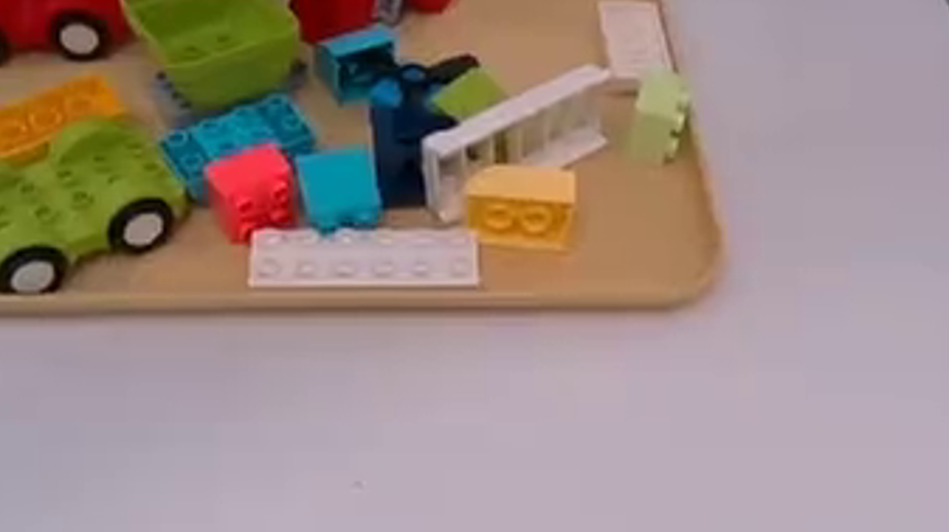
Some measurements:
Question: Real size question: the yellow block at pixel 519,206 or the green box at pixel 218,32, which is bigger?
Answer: the green box

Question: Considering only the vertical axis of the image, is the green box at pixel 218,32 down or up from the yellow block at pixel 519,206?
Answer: up

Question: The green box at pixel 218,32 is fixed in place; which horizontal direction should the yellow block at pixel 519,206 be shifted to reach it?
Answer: left

